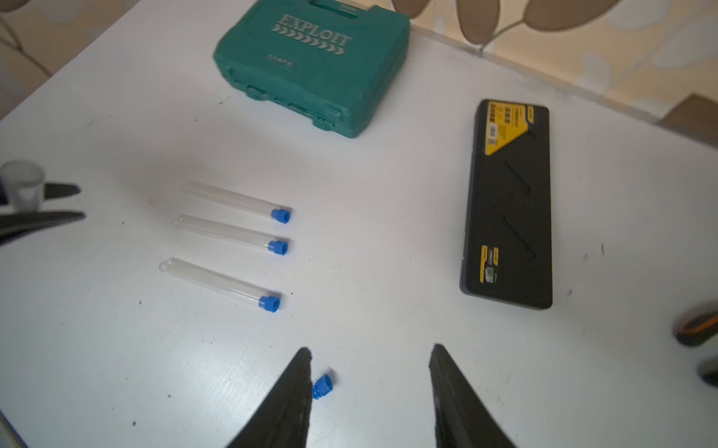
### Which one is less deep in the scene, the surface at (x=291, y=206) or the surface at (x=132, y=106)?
The surface at (x=291, y=206).

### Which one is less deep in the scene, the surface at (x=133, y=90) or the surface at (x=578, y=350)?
The surface at (x=578, y=350).

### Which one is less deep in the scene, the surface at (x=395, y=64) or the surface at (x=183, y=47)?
The surface at (x=395, y=64).

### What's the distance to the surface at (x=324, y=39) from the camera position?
~35.3 centimeters.

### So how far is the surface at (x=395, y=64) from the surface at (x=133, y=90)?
~42.3 centimeters.

